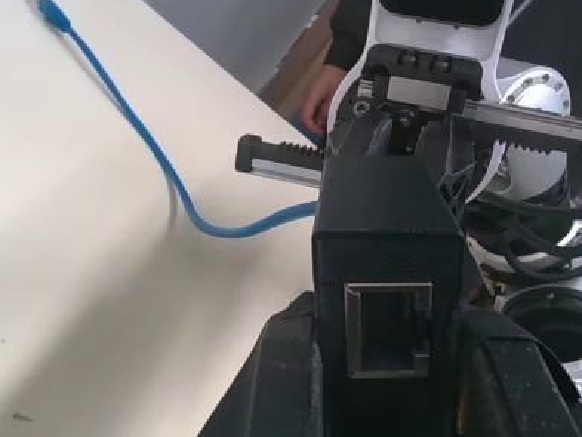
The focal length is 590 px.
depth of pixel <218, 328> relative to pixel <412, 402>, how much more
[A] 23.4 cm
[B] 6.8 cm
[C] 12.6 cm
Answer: [A] 23.4 cm
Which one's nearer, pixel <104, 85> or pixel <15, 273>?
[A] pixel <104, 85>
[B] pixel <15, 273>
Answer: [B] pixel <15, 273>
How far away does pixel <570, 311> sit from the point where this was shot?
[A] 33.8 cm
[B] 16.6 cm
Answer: [A] 33.8 cm
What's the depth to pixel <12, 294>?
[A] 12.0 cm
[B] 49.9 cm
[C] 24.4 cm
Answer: [C] 24.4 cm
